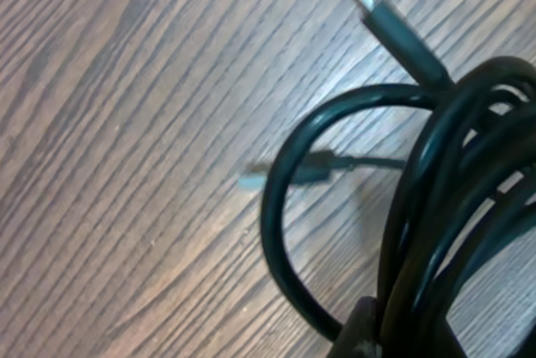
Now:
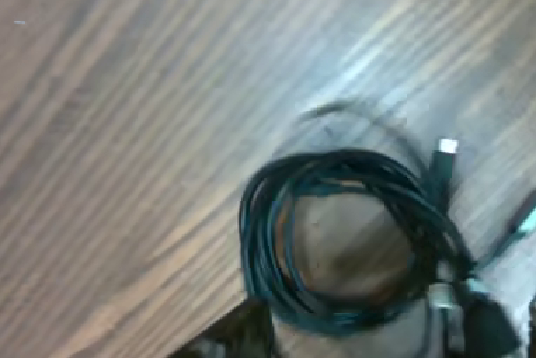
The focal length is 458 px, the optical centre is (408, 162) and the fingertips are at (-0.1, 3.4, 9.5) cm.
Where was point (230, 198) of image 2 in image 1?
[201, 258]
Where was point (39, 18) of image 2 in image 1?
out of view
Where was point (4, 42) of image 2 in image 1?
out of view
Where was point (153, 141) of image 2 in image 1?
[117, 198]
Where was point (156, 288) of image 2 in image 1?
[127, 354]
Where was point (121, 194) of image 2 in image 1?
[86, 257]
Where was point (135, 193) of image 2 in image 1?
[101, 255]
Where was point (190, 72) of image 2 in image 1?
[153, 123]
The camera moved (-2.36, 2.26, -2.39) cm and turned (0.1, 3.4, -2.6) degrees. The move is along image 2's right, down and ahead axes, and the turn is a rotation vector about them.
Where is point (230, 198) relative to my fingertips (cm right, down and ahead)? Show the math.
Same point in image 1: (201, 258)
Lens distortion: small
With the camera's turn undone = (201, 258) rotated by (-0.1, -3.4, 2.6) degrees = (163, 251)
Shift in x = 163 - 230 = -67 px
Pixels from centre = 163 - 408 = -245 px
Depth = (focal length · move right - pixels from centre · move ahead) / shift = (458 · (-2.36) - (-245) · (-2.39)) / (-67) = (-1080.88 - 585.55) / (-67) = -1666.43 / (-67) = 24.9 cm
Right of the camera = (x - centre x) · depth / focal length = (230 - 408) · 24.9 / 458 = -9.7 cm
Down from the camera = (y - centre y) · depth / focal length = (198 - 162) · 24.9 / 458 = 2.0 cm
Offset = (right, down, depth) - fingertips = (-9.7, 2.0, 24.9) - (-0.1, 3.4, 9.5) = (-9.6, -1.4, 15.4) cm
Between the fingers? no
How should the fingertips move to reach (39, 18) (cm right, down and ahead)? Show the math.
Same point in image 1: out of view, so can't triangulate
Depth by eye ≈ 23.7 cm
Right of the camera ≈ -19.3 cm
Down from the camera ≈ -7.5 cm
Offset = (right, down, depth) - fingertips = (-19.3, -7.5, 23.7) - (-0.1, 3.4, 9.5) = (-19.2, -10.9, 14.2) cm
Between the fingers? no
